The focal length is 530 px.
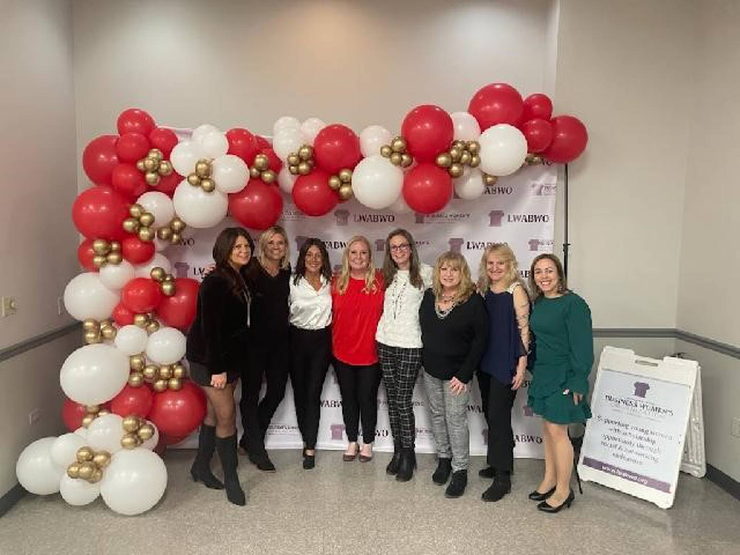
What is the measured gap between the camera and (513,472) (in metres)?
3.04

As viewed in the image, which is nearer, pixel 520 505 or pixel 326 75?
pixel 520 505

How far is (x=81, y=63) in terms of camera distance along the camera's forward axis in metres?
3.34

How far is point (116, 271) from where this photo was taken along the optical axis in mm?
2701

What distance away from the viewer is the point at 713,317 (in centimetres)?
297

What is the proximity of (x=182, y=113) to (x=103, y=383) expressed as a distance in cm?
180

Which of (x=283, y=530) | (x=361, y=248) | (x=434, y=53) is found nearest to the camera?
(x=283, y=530)

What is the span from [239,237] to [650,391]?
2294mm

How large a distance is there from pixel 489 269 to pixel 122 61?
2.64m

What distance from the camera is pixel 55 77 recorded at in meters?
3.11

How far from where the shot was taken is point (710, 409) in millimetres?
2977

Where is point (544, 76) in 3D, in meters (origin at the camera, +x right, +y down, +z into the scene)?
(1.13, -1.30, 3.42)

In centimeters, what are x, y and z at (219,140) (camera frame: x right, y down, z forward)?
(-78, -71, 274)

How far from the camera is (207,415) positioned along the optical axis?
9.34ft

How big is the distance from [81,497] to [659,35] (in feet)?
13.3

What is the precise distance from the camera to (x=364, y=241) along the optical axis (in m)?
2.91

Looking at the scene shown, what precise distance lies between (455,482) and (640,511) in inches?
35.7

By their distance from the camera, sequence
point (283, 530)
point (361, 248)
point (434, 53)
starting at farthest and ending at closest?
point (434, 53) → point (361, 248) → point (283, 530)

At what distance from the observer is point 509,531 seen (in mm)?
2432

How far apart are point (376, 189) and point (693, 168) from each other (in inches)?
77.4

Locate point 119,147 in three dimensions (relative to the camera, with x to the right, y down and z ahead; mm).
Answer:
(-1286, -670, 2717)

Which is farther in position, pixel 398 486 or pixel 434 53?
pixel 434 53

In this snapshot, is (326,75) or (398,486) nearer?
(398,486)
